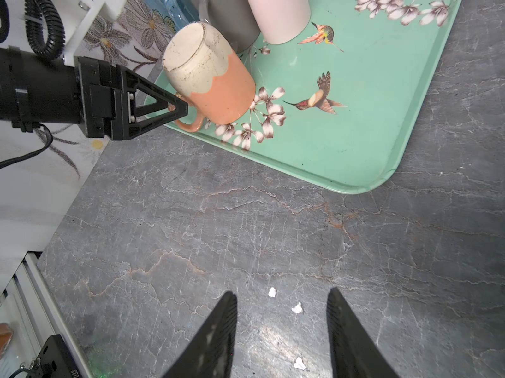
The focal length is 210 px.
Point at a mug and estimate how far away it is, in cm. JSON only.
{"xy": [206, 72], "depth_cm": 25.1}
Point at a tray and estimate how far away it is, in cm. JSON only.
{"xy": [341, 151], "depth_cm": 23.6}
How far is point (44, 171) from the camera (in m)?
0.42
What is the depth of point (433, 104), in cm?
21.8
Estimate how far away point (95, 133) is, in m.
0.21
